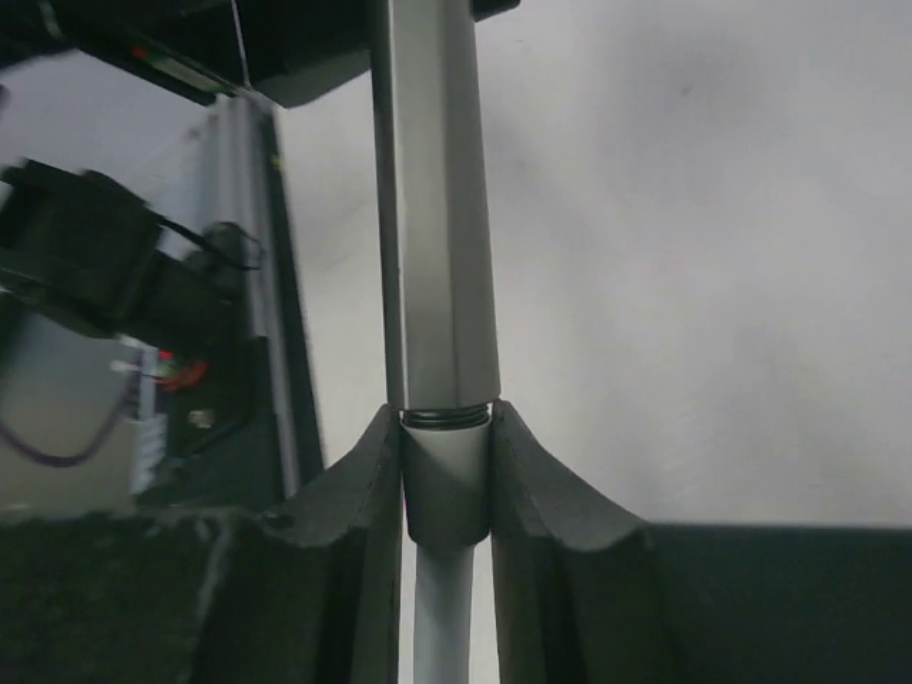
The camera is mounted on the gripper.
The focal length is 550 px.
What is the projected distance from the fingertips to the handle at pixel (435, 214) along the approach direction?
1.6 cm
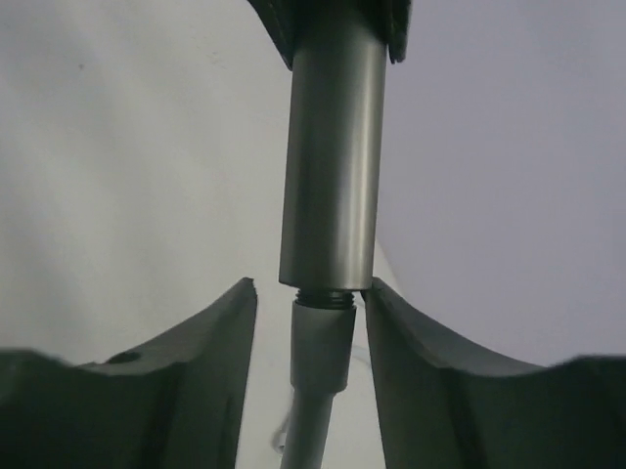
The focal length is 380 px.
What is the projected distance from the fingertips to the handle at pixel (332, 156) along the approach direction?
1.8 cm
